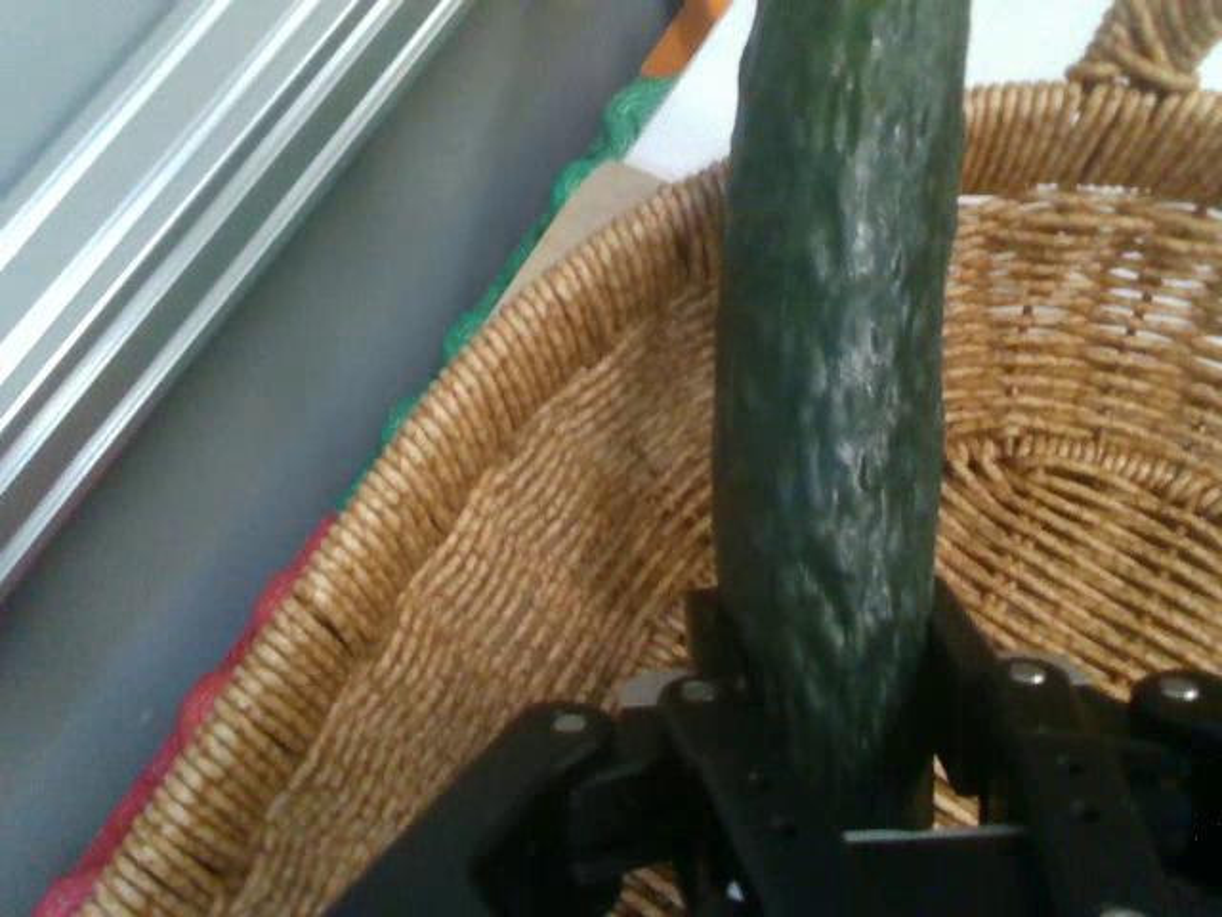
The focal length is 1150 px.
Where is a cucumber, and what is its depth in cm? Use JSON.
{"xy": [846, 151], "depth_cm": 14.7}
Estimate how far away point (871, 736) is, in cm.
15.0
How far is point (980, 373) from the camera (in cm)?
25.8
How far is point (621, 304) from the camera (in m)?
0.223
